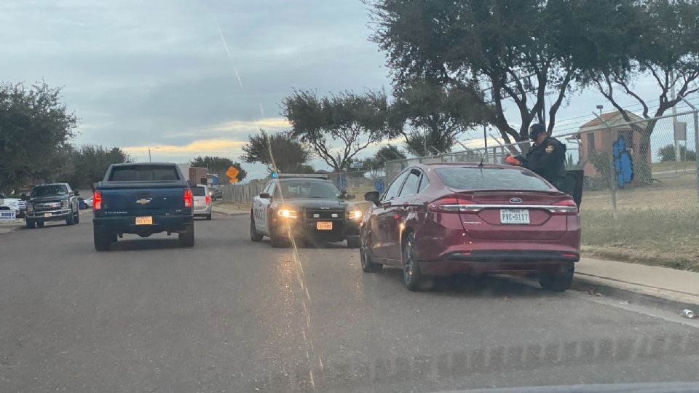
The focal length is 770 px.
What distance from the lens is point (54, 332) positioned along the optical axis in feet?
23.0

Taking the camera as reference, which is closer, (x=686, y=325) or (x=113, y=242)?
(x=686, y=325)

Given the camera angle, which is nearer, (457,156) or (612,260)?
(612,260)

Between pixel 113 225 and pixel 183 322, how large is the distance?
8.65m

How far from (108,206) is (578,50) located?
18.5 m

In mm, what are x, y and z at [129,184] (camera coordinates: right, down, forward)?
(-4494, -246, 15742)

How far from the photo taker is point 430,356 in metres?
5.79

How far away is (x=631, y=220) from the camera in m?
14.4

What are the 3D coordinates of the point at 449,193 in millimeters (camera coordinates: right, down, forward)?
(1100, -28, 8445)

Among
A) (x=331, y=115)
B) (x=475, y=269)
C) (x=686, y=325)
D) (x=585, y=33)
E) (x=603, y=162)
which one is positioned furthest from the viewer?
(x=331, y=115)

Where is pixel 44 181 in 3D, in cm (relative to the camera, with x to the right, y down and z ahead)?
(-1994, -98, 5031)

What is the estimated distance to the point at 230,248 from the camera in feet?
52.7

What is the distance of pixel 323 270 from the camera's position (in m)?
11.5

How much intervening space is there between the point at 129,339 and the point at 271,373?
70.7 inches

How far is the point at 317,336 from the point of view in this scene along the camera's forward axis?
6590 mm

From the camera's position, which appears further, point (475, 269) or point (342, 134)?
point (342, 134)

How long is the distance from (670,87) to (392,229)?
30.3m

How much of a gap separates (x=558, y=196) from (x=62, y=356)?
536cm

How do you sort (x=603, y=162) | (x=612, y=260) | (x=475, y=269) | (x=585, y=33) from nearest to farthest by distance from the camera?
(x=475, y=269), (x=612, y=260), (x=603, y=162), (x=585, y=33)

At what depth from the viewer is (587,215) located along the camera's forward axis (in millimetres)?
16562

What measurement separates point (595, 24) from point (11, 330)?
23.9 m

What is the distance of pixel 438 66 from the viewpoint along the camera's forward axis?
2873cm

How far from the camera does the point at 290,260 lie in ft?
43.4
